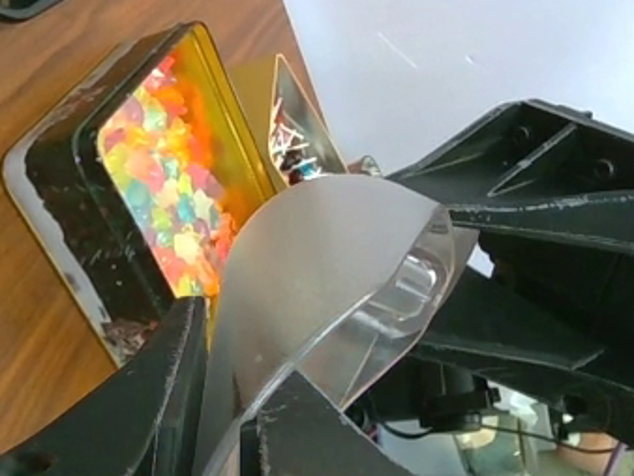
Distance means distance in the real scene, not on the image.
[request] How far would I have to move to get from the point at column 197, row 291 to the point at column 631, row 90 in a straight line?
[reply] 59.2cm
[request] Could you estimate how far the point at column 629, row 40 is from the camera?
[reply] 80.0cm
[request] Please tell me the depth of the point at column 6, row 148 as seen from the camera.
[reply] 34.1cm
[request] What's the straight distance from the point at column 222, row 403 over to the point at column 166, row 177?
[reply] 34.9cm
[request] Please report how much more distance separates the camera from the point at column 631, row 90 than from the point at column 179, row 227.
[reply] 36.9cm
